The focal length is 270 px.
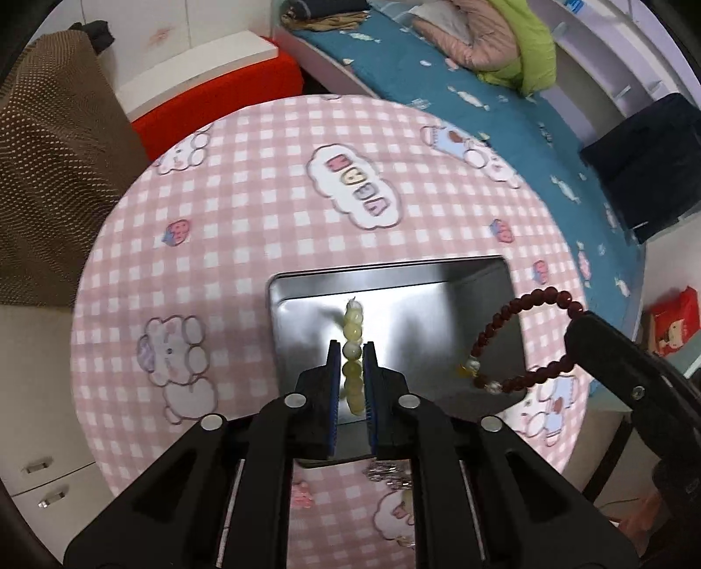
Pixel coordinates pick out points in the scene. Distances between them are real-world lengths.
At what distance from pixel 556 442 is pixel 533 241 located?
0.236m

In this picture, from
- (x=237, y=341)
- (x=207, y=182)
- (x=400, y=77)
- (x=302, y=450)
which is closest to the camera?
(x=302, y=450)

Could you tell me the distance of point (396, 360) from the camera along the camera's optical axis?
18.8cm

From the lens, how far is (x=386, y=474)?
0.539ft

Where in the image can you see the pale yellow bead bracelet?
(352, 345)

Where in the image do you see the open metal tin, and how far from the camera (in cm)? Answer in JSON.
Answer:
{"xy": [306, 306], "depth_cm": 18.3}

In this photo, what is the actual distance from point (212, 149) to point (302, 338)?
0.615 feet

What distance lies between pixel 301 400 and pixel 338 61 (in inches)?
39.27

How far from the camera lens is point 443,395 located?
0.616ft

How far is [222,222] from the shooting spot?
0.621 feet

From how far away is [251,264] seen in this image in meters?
0.186

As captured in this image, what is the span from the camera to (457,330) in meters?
0.203

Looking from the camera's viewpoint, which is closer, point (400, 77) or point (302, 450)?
point (302, 450)

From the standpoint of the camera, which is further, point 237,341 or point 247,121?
point 247,121

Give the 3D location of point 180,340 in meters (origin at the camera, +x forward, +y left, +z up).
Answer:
(0.162, 0.123, -0.042)

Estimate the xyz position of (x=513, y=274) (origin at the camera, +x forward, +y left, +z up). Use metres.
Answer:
(0.231, -0.160, 0.007)

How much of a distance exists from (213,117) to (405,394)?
3.502 feet

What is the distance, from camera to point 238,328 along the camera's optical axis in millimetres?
174

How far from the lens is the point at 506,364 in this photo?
151 millimetres
